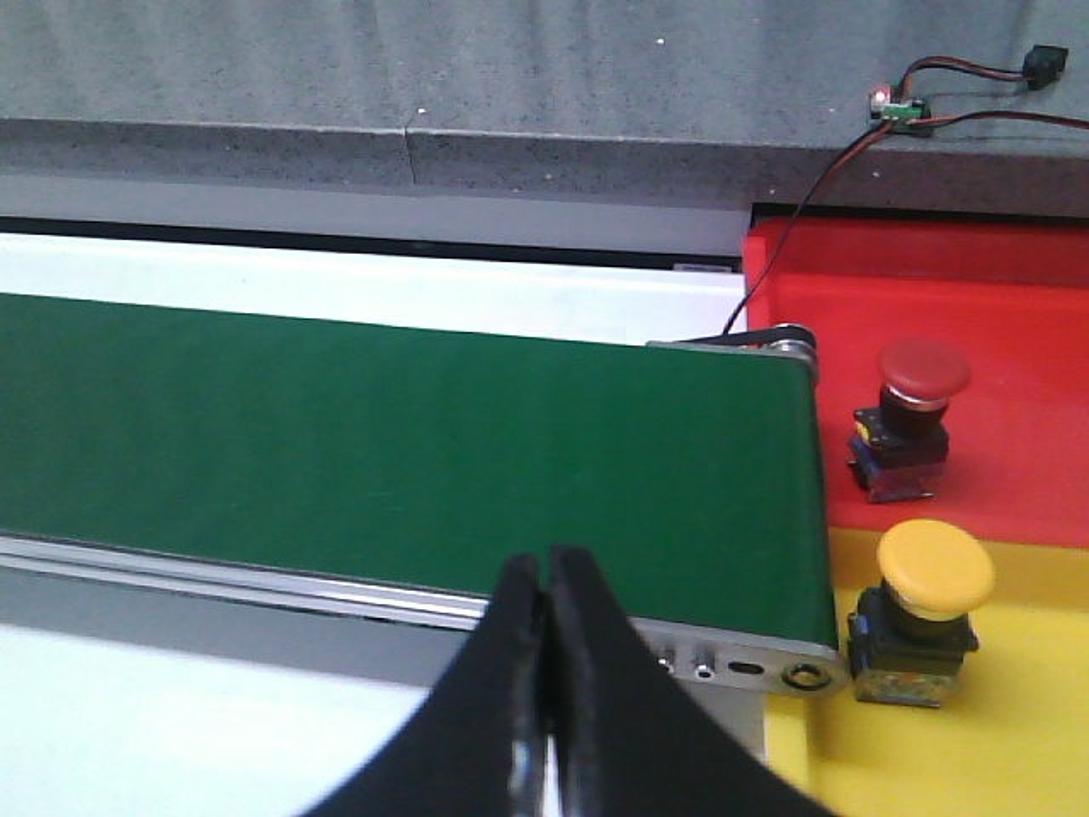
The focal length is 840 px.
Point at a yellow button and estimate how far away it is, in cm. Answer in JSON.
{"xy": [936, 565], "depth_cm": 29.0}
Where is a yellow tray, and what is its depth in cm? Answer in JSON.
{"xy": [1004, 749], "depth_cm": 31.8}
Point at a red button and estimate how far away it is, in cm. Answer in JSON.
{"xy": [921, 366], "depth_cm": 36.8}
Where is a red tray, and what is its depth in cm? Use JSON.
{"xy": [999, 290], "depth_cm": 53.0}
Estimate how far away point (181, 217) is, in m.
0.62
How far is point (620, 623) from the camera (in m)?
0.09
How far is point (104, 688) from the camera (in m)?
0.36
